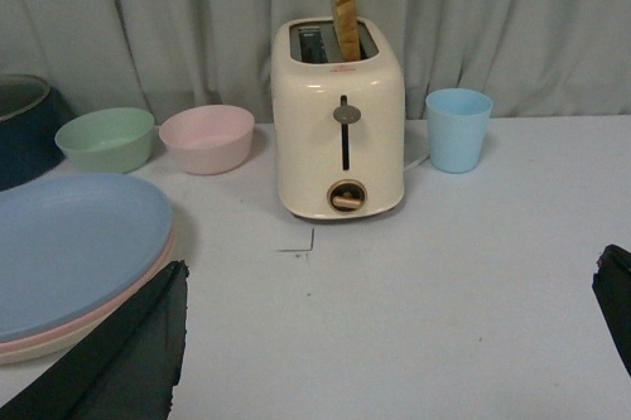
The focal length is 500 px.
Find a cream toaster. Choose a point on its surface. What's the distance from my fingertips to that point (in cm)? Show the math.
Where the fingertips would meet: pixel (369, 264), depth ≈ 10.0 cm
Cream toaster: pixel (338, 110), depth ≈ 43.7 cm
Forward = object depth - fingertip depth = 43.7 - 10.0 = 33.7 cm
Right of the fingertips ≈ 0.0 cm
Down from the fingertips ≈ -5.8 cm
Straight-line distance = sqrt(forward^2 + right^2 + down^2) = sqrt(33.7^2 + 0.0^2 + (-5.8)^2) = 34.2 cm
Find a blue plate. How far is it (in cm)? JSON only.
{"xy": [30, 259], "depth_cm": 47.5}
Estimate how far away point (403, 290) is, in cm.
43.2
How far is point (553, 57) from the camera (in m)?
0.663
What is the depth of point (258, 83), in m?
0.670
